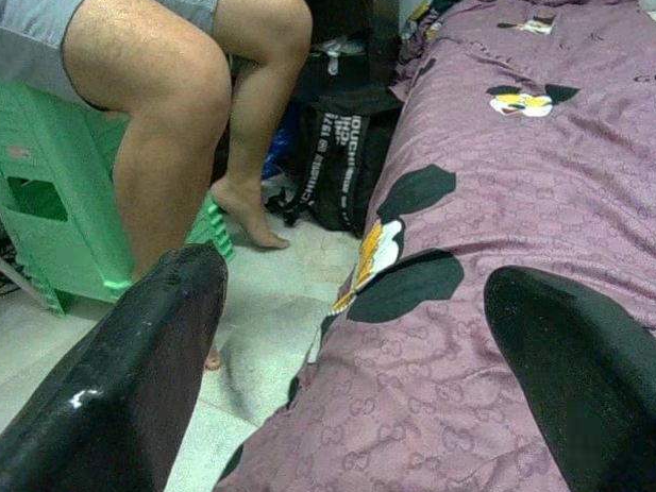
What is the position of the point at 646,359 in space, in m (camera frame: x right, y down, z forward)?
(0.046, 0.016, 0.061)

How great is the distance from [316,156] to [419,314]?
2.625 ft

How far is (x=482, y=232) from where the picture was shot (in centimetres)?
36.6

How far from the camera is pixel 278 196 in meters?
1.21

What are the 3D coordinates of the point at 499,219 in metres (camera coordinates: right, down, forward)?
(0.152, -0.024, 0.378)

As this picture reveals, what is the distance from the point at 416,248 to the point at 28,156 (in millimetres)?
678

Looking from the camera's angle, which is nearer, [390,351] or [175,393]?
[175,393]

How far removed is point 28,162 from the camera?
714mm

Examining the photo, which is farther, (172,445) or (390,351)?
(390,351)

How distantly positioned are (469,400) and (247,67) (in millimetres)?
716

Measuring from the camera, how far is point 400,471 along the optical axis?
0.21 metres

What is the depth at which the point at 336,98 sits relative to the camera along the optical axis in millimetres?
1025

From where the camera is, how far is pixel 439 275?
1.084 ft

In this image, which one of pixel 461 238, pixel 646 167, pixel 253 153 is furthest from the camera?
pixel 253 153

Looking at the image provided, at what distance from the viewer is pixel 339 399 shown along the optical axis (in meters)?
0.26

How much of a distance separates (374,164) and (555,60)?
16.74 inches

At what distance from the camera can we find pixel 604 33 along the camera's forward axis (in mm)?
831

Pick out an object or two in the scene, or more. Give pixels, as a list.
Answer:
- green plastic stool (52, 226)
